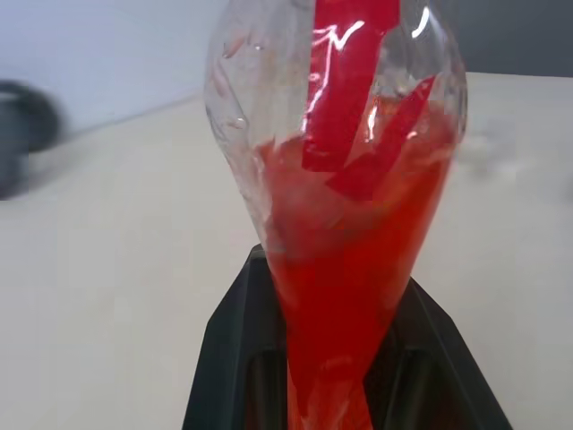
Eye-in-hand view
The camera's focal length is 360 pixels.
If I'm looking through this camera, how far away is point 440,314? 0.071 metres
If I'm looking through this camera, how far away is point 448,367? 0.060 metres
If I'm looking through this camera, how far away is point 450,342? 0.065 metres
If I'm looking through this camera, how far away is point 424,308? 0.070 metres
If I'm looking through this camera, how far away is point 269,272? 0.069 metres
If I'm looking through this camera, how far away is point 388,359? 0.065 metres
